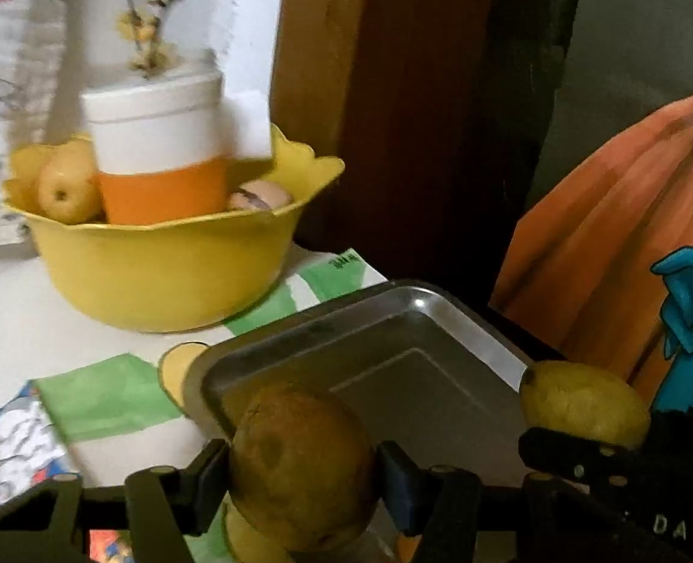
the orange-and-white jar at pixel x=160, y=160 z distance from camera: 22 centimetres
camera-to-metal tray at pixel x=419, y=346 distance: 29 centimetres
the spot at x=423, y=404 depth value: 25 centimetres
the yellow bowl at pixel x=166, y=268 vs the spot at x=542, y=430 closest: the spot at x=542, y=430
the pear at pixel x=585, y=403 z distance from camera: 17 centimetres
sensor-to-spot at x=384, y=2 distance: 29 centimetres
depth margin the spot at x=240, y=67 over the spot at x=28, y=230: 9 centimetres
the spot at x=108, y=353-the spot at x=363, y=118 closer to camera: the spot at x=108, y=353
